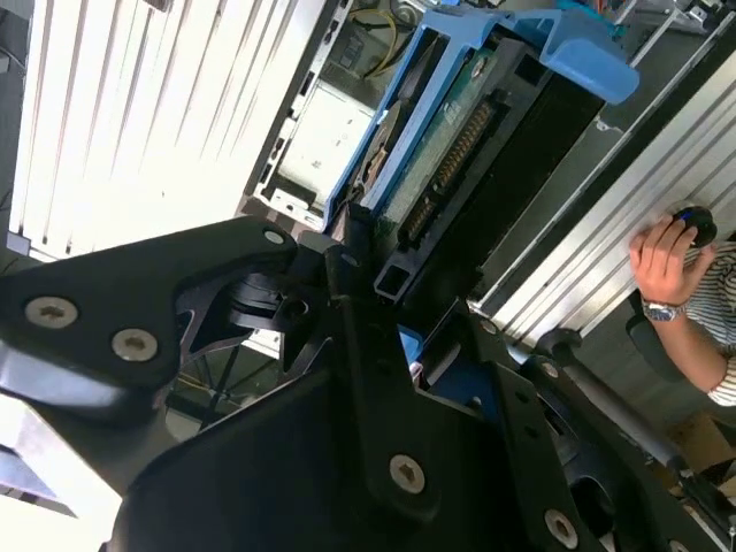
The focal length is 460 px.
1. Range to the disk at pixel 460,128, in millimeters? Leave out the unit.
116
2. Depth check: which is nearer the camera, the spot at pixel 156,159 or the spot at pixel 507,109?
spot at pixel 507,109
3. The spot at pixel 556,133 nearer to the lens than the spot at pixel 151,84? Return a boolean.
true
4. What's the camera depth reading for the spot at pixel 408,138, in millimeters? Leave out the unit.
152
5. Camera distance of the spot at pixel 353,523, in millimeters? Leave out the unit.
64
6. In this picture, how far from the camera is the spot at pixel 386,460, in millimeters? Leave out the unit.
68
7. What's the 3D distance the disk at pixel 460,128 to the spot at pixel 408,138, in millimeters? Leave out the unit.
38
